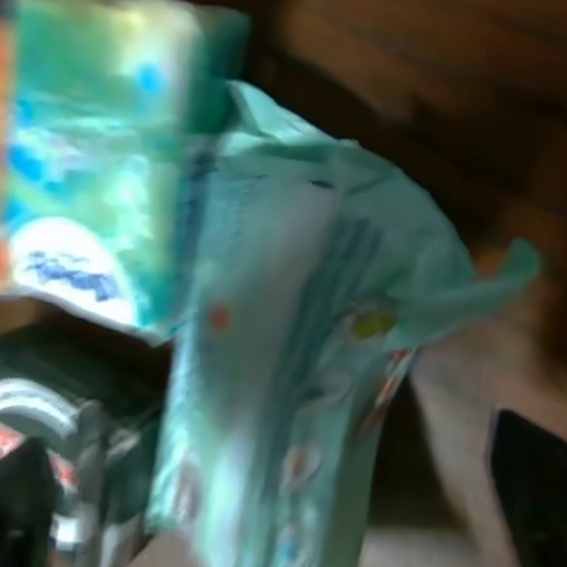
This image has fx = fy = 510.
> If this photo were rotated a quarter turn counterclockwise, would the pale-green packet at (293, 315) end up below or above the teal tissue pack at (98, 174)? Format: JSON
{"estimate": "above"}
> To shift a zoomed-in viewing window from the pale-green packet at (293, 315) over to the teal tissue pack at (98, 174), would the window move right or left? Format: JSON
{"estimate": "left"}
